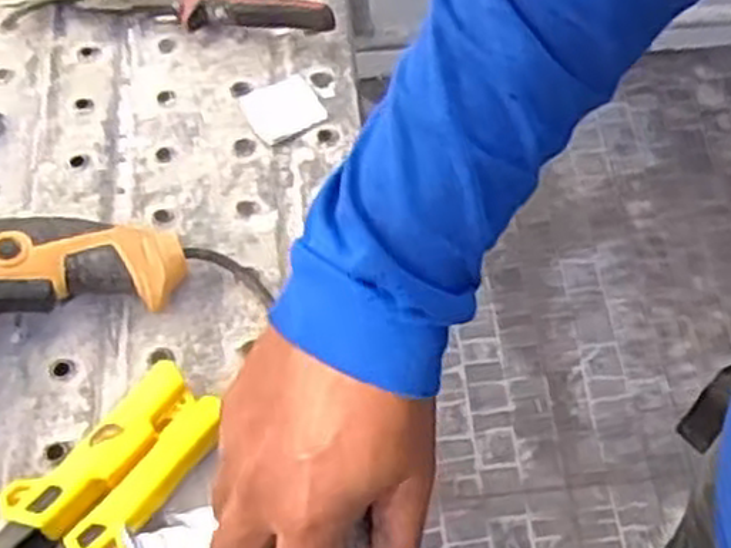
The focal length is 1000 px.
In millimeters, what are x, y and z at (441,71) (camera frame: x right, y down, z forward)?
(28, -74, 369)

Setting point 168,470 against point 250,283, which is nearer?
point 168,470

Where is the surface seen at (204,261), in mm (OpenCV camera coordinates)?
(-92, -7, 593)

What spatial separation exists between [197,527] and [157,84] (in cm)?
31.6

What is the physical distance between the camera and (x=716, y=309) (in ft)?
5.07

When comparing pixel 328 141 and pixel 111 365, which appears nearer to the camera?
pixel 111 365

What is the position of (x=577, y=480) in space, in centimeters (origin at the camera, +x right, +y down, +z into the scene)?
(31.1, 30.3, 144.1)

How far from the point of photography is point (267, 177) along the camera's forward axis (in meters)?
0.64

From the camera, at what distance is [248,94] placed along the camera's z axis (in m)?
0.68

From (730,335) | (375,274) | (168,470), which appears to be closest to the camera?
(375,274)

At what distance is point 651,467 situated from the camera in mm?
1428

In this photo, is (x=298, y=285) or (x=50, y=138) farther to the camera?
(x=50, y=138)

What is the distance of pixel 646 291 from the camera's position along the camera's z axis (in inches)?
63.57

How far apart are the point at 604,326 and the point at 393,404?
125.0 cm

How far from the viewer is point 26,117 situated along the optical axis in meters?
0.68

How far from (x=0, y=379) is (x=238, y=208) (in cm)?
16.7

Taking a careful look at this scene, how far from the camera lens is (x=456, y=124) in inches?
14.29

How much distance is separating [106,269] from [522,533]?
3.247 feet

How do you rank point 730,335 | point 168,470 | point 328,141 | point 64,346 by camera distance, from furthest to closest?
point 730,335 → point 328,141 → point 64,346 → point 168,470

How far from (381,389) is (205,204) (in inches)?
11.59

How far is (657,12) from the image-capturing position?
1.229 feet

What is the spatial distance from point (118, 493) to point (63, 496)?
0.03 meters

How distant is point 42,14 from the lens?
726mm
